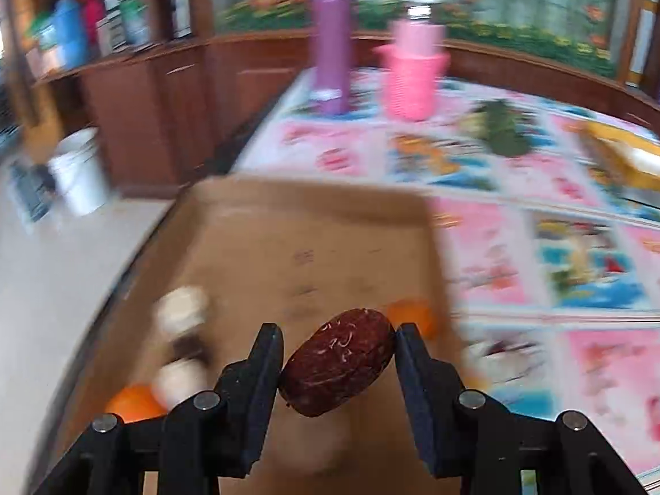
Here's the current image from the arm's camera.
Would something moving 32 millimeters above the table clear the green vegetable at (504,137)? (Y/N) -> N
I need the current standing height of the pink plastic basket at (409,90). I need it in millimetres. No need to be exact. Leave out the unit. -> 99
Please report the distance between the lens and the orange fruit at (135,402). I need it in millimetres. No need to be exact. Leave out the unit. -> 153
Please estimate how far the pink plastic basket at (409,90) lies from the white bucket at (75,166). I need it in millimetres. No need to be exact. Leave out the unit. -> 1673
